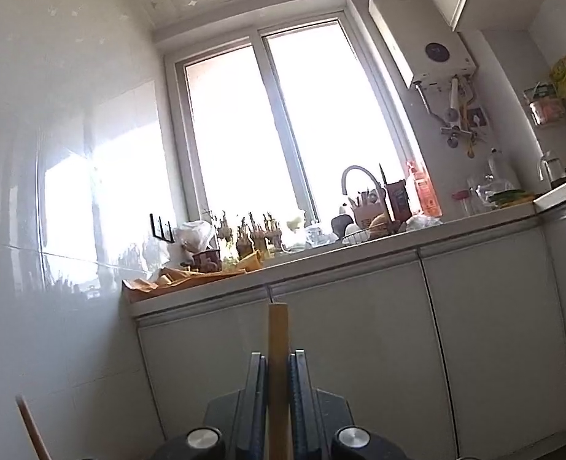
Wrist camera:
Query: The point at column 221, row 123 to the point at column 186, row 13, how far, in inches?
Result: 27.4
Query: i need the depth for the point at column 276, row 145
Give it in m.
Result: 1.775
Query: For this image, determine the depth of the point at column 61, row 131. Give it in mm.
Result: 835
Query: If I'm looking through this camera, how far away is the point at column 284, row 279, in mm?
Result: 952
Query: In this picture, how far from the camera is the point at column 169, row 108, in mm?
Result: 1868
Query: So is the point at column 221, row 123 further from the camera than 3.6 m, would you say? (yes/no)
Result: No
